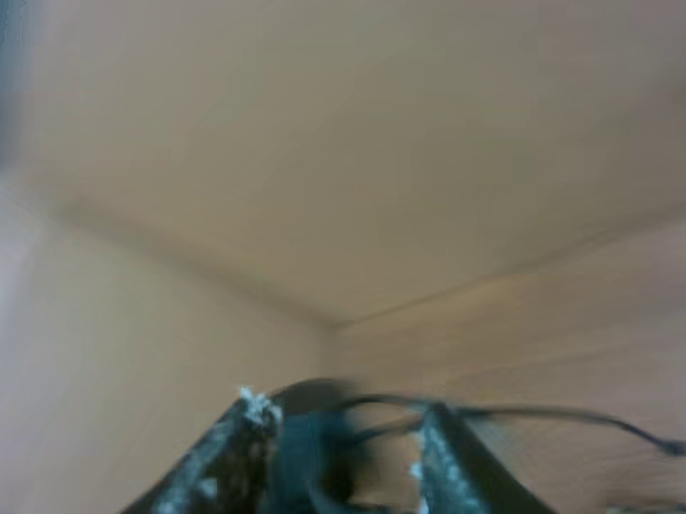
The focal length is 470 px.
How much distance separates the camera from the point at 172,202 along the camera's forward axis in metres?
0.766

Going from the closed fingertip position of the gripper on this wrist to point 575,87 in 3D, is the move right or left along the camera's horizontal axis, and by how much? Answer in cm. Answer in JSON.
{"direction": "right", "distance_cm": 23.1}

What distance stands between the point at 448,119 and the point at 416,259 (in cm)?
32.3

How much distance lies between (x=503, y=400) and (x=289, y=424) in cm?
52.4

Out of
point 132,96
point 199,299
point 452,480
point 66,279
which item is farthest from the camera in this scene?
point 199,299

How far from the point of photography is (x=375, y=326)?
1050mm

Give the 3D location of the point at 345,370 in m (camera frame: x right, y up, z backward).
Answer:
(0.006, -0.264, -1.078)

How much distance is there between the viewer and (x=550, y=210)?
62.6 cm

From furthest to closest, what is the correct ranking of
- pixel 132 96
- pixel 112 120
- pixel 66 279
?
pixel 66 279
pixel 112 120
pixel 132 96

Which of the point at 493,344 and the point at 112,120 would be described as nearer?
the point at 112,120

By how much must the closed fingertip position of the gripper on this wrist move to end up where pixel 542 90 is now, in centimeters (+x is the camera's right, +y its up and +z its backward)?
(20.2, 20.4, -37.0)

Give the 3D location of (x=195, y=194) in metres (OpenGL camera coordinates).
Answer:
(-0.234, 0.099, -0.737)

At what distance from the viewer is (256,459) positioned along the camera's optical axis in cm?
7.6

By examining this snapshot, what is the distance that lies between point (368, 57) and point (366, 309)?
0.641 m

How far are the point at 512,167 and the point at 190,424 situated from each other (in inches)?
30.13

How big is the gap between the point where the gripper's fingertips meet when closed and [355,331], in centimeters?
102.3

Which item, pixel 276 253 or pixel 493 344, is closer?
pixel 493 344

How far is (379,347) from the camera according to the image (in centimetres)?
100.2

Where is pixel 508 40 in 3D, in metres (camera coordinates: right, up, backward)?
(0.153, 0.201, -0.424)

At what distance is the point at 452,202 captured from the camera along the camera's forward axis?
0.647m

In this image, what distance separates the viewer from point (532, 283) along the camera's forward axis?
733 mm

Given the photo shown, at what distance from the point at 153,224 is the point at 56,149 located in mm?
204

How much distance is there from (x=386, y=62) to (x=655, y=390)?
0.479m

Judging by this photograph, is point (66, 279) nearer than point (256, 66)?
No

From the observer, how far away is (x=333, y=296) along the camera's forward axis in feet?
3.247

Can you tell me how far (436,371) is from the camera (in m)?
0.830

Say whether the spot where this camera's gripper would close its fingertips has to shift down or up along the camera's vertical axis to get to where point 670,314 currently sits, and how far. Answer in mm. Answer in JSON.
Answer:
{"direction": "down", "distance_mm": 35}
